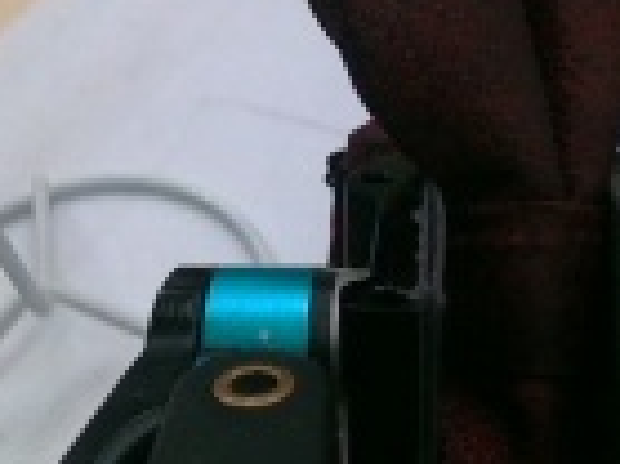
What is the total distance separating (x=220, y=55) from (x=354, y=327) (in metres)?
0.341

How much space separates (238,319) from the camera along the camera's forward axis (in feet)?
0.279

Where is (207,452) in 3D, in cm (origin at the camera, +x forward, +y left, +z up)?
(6.5, 0.6, -1.4)

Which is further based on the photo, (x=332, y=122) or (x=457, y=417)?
(x=332, y=122)

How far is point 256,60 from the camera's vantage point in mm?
403

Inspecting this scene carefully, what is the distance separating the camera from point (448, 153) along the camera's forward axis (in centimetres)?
9.5

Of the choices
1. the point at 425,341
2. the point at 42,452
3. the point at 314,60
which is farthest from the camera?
the point at 314,60

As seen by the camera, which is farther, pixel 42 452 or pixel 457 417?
pixel 42 452

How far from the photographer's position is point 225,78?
0.399 m

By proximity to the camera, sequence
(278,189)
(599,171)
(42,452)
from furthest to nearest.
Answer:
(278,189) > (42,452) > (599,171)

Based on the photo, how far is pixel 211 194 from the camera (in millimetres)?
358

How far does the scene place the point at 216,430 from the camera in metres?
0.067

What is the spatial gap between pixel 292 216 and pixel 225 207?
0.079 feet

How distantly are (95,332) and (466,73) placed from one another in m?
0.253

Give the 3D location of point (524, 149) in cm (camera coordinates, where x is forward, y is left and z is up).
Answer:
(9.4, -2.1, 0.8)

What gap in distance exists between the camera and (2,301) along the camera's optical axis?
339 mm

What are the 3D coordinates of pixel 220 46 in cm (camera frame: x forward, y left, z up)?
(41.2, 3.6, 7.8)

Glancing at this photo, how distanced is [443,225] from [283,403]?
0.030m

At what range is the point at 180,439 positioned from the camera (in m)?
0.066

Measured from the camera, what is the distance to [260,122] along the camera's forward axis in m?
0.379

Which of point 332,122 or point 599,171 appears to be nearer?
point 599,171

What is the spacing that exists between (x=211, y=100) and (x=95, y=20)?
0.267 ft
